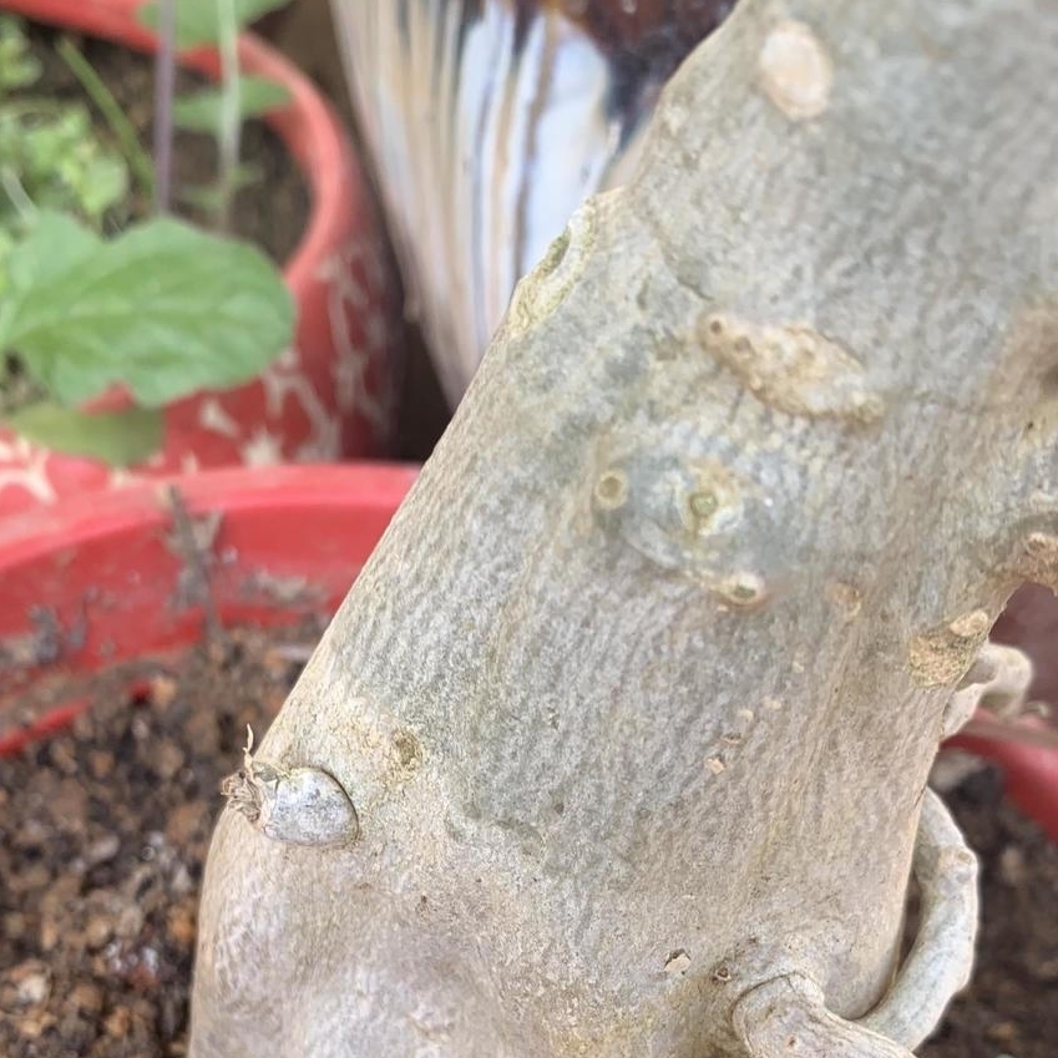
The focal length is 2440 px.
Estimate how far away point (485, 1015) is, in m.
0.318
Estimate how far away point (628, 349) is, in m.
0.266
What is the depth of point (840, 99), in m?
0.250
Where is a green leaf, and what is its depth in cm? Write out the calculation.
Pixel: (140, 309)
Edges: (1, 303), (295, 317)
Size in pixels = sqrt((295 - 1)**2 + (317 - 303)**2) = 294 px
Physical size ~ 5.1 cm
Depth = focal length * physical size / size in pixels = 2440 * 5.1 / 294 = 42.3 cm
